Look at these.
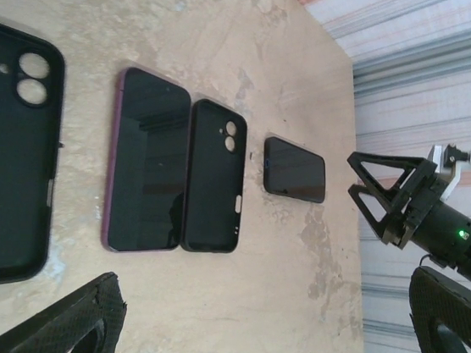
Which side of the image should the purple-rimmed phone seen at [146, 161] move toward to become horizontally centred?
right
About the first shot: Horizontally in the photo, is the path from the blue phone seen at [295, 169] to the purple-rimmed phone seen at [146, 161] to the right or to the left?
left
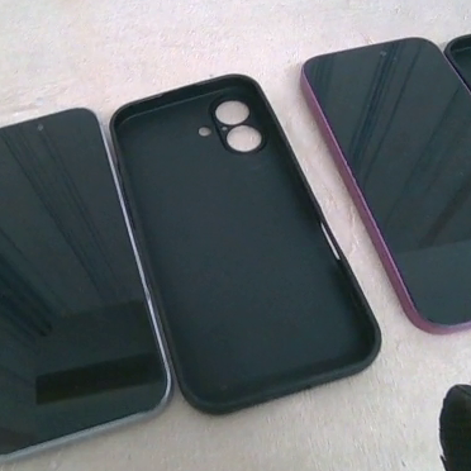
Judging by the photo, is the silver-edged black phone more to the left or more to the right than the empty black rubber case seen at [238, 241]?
left
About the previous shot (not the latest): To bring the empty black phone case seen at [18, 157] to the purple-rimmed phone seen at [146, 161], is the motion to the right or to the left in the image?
right
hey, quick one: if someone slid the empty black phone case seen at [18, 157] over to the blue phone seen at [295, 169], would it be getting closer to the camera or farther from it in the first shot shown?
farther
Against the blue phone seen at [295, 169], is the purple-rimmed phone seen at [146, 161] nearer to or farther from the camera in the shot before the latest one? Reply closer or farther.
closer
